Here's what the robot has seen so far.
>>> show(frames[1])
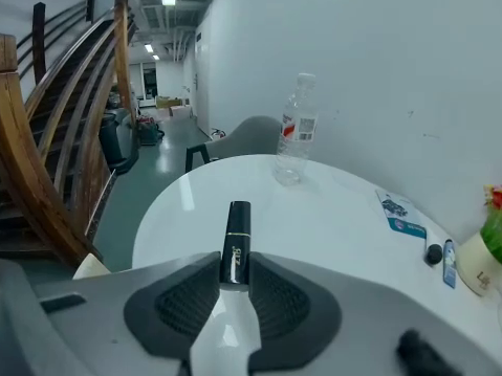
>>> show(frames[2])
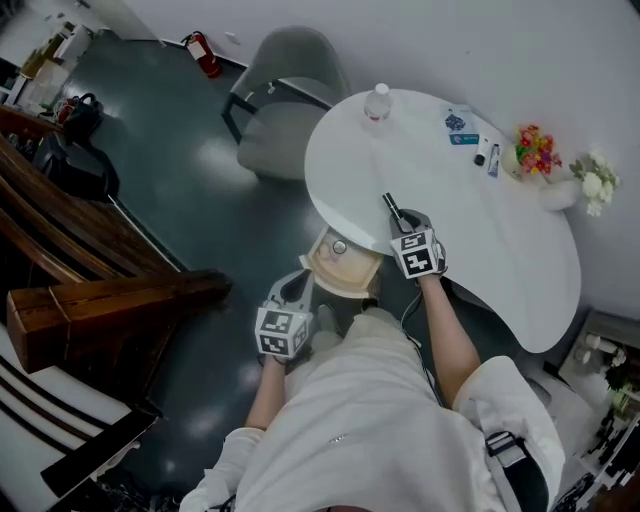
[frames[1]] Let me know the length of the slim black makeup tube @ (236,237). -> approx. 68 mm
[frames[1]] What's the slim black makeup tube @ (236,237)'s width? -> approx. 20 mm
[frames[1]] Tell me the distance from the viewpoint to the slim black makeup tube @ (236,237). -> approx. 122 mm
